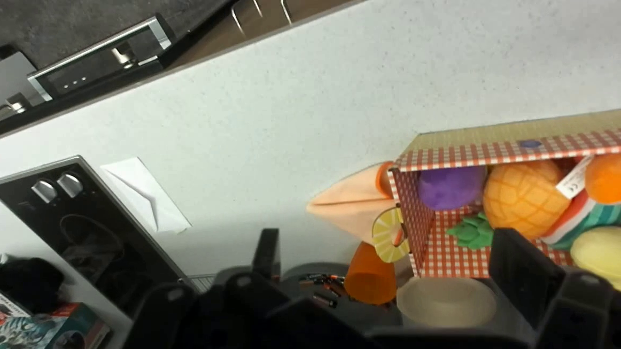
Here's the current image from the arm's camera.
Any idea how wide the toy pineapple slice is, in m? Round it. Number only.
0.04
how far between the plush pineapple at (x=521, y=197) and the purple plush at (x=449, y=187)
(Unit: m) Round it. Number only.
0.07
Which is at a greater distance from the camera, the orange plush at (x=618, y=179) or the orange cup?
orange cup
